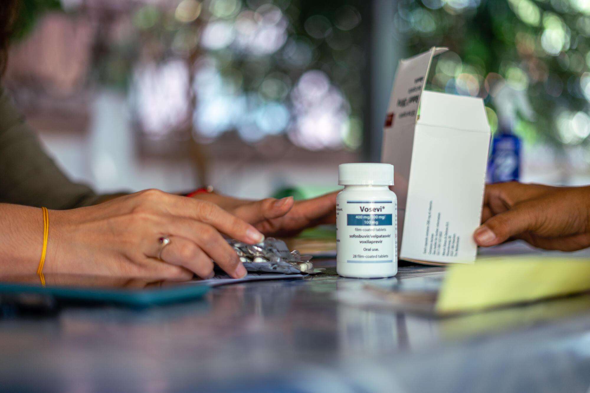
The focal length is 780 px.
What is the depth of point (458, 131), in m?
0.643
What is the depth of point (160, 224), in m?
0.554
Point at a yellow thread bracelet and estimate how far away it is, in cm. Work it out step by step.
Pixel: (44, 245)
Edges: (41, 284), (46, 207)
Apparent size = sqrt((46 - 41)^2 + (284 - 207)^2) = 77 px
Physical size: about 5.6 cm
Distance from the camera = focal length * physical size / apparent size = 780 * 5.6 / 77 = 56.7 cm
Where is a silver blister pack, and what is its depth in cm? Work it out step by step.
Pixel: (271, 257)
Edges: (227, 242), (312, 265)
Apparent size = sqrt((312 - 227)^2 + (265 - 242)^2) = 88 px
Physical size: about 6.8 cm
Distance from the camera = focal length * physical size / apparent size = 780 * 6.8 / 88 = 60.3 cm
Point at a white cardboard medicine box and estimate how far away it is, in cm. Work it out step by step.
Pixel: (436, 164)
Edges: (423, 53), (445, 262)
Apparent size = sqrt((445 - 423)^2 + (262 - 53)^2) = 210 px
Physical size: about 17.3 cm
Distance from the camera = focal length * physical size / apparent size = 780 * 17.3 / 210 = 64.3 cm
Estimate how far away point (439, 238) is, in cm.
64.4
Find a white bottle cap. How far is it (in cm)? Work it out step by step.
Pixel: (365, 174)
Edges: (338, 174), (393, 174)
Apparent size = 393 - 338 = 55 px
Physical size: about 4.0 cm
Distance from the camera = focal length * physical size / apparent size = 780 * 4.0 / 55 = 56.7 cm
